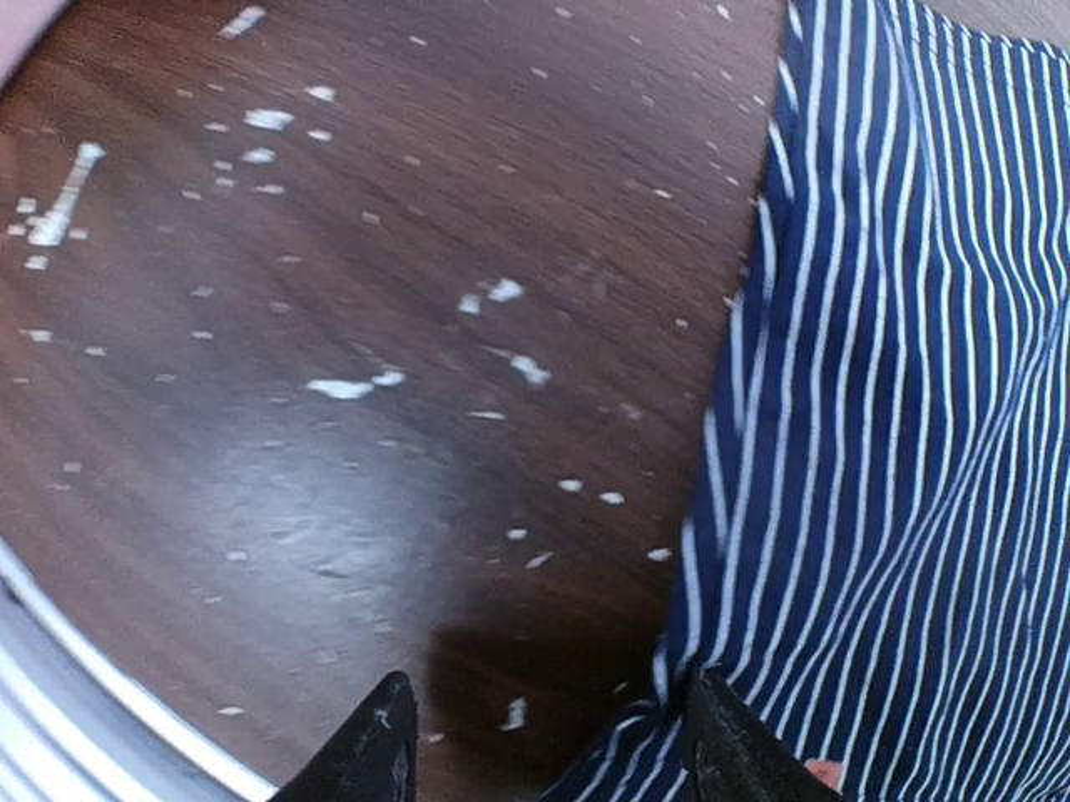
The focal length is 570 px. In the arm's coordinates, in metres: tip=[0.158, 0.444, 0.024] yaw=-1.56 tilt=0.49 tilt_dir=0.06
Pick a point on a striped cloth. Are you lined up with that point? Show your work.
Striped cloth: pixel (875, 585)
Where the gripper would land: (552, 680)
Offset right in the image ≈ 0.069 m
Offset up in the image ≈ 0.014 m
Image right, in the arm's axes = (cos(yaw), sin(yaw)) = (cos(-1.56), sin(-1.56)) = (0.011, -1.000)
Image up, in the arm's axes = (-sin(yaw), cos(yaw)) = (1.000, 0.011)
Move = offset right · image right + offset up · image up = 0.069 · (0.011, -1.000) + 0.014 · (1.000, 0.011) = (0.015, -0.069) m
New position = tip + move = (0.158, 0.444) + (0.015, -0.069) = (0.173, 0.375) m
Distance to move = √(0.015² + (-0.069)²) = 0.071 m
Lined up (within 0.02 m)? 0.071 ≥ 0.02, so no
